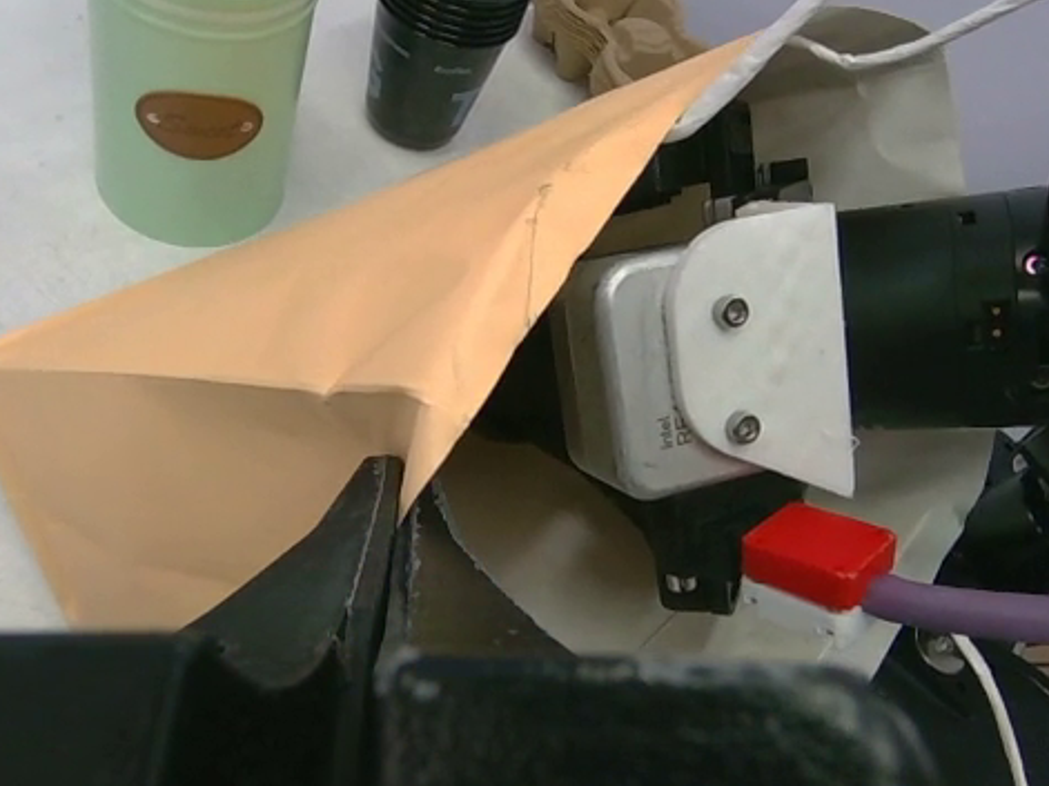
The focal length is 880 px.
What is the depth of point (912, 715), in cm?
43.6
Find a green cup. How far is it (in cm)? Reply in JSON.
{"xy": [199, 72], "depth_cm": 38.7}
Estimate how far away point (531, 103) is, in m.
0.627
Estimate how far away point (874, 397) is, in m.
0.207
